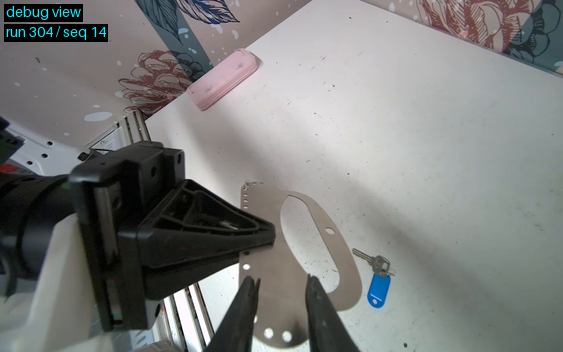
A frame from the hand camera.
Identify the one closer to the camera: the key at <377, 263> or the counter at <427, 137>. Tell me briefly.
Going with the key.

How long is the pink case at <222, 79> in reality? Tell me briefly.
I'd guess 20.6 centimetres.

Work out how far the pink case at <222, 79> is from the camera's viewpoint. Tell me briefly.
Estimated at 53.7 centimetres.

